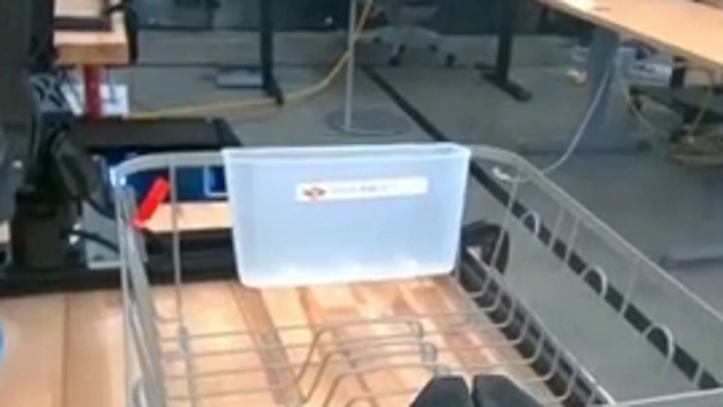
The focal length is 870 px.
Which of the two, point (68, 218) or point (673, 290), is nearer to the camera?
point (673, 290)

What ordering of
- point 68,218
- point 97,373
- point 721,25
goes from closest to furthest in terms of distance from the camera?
1. point 97,373
2. point 68,218
3. point 721,25

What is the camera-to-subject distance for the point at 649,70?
14.776ft

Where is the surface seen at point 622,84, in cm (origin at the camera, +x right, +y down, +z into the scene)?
(135.5, -61.2, 449.5)

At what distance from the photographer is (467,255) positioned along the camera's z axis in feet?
2.648

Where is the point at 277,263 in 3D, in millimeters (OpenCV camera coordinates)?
(-64, 47, 677)

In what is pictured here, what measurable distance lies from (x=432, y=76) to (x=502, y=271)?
13.886ft

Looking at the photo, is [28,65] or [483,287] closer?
[28,65]

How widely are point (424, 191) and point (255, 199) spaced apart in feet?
0.423

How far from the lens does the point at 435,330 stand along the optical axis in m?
0.727

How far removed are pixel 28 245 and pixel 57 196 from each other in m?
0.050

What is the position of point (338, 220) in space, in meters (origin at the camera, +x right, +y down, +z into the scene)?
(-0.016, 0.014, 0.670)

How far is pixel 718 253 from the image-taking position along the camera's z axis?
9.579ft

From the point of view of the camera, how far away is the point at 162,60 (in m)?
4.631

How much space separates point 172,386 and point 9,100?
0.817 ft

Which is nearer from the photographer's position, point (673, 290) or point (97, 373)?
point (673, 290)

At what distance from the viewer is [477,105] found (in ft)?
14.579

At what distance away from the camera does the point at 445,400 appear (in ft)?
0.312

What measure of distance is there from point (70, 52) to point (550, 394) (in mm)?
1495

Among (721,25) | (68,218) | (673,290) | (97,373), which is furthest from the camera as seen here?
(721,25)

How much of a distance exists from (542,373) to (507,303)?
0.093m

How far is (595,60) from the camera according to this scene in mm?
3945

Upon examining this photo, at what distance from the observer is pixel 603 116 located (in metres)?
4.388
